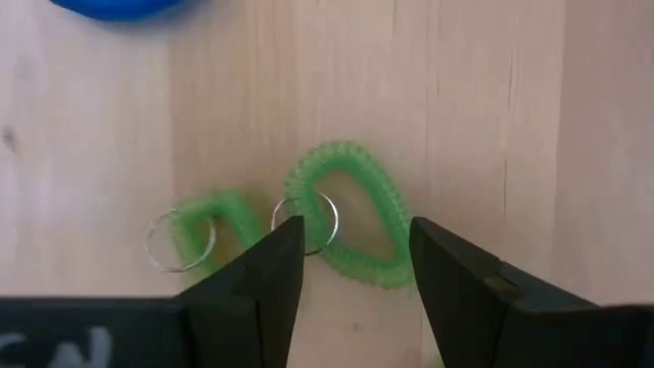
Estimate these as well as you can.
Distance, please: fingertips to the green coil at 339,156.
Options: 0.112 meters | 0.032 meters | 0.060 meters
0.032 meters
